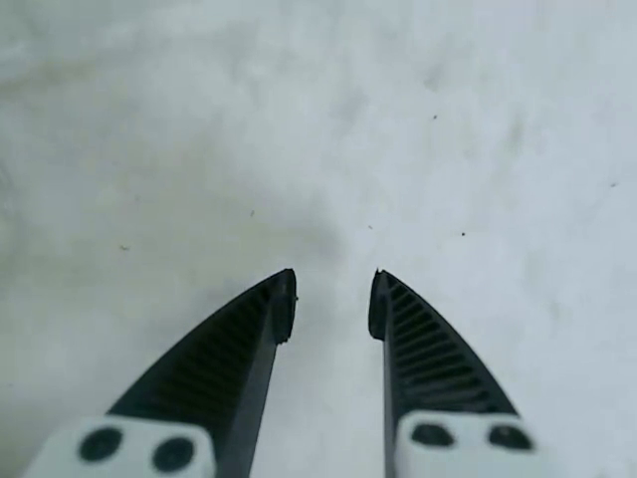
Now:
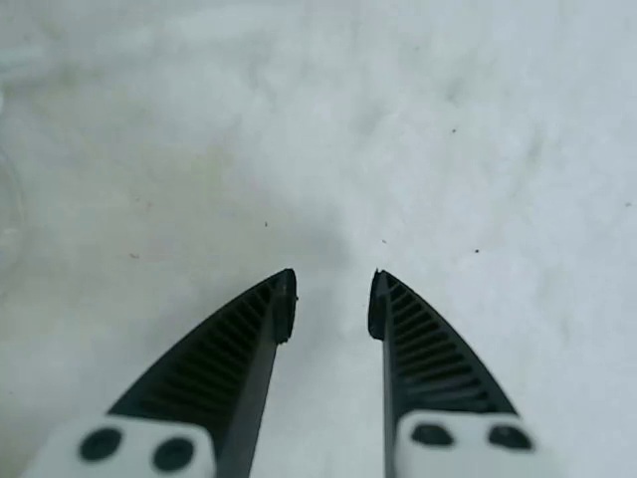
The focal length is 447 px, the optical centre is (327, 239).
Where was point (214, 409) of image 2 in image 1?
on the gripper
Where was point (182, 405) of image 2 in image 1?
on the gripper
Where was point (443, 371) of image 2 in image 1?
on the gripper
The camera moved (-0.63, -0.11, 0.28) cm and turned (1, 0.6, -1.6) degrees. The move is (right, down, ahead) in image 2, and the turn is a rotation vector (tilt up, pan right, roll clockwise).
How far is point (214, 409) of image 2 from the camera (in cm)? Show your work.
Match in image 1: it moves with the camera, so can't triangulate
Depth by eye ≈ 8.5 cm
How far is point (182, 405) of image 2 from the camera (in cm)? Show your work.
Match in image 1: it moves with the camera, so can't triangulate
Depth by eye ≈ 8.4 cm
